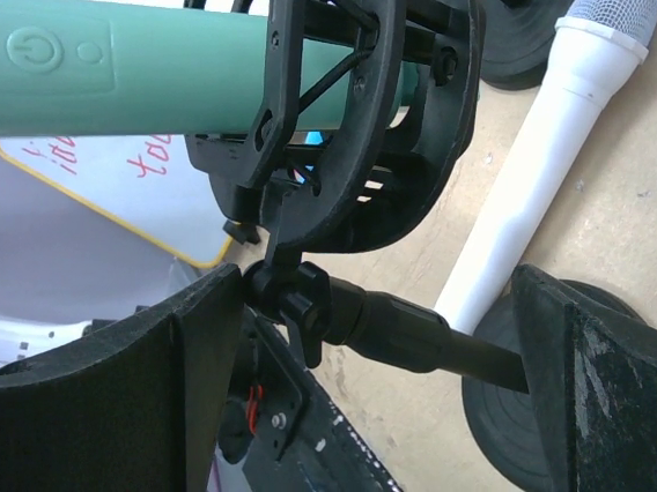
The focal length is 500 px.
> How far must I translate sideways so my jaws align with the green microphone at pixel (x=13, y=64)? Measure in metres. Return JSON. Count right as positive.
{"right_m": -0.077}
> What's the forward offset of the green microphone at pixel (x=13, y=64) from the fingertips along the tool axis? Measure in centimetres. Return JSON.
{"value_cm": 1.0}
